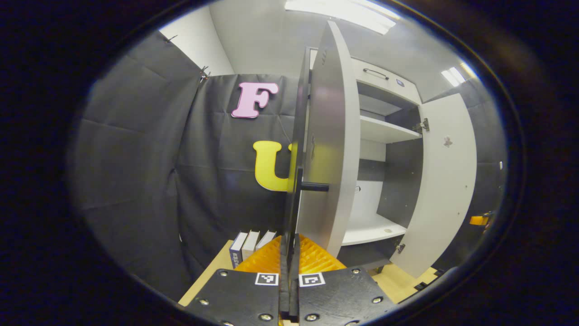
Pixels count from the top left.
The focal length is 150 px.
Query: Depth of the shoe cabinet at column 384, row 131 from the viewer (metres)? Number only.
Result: 0.480
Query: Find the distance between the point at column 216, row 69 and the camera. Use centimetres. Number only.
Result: 140.0
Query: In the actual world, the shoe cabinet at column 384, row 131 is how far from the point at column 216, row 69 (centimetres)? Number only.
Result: 215.0
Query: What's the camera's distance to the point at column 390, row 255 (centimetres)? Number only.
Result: 43.6
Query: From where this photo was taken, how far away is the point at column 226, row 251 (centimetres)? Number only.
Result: 64.9
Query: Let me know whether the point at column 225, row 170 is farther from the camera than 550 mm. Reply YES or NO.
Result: YES
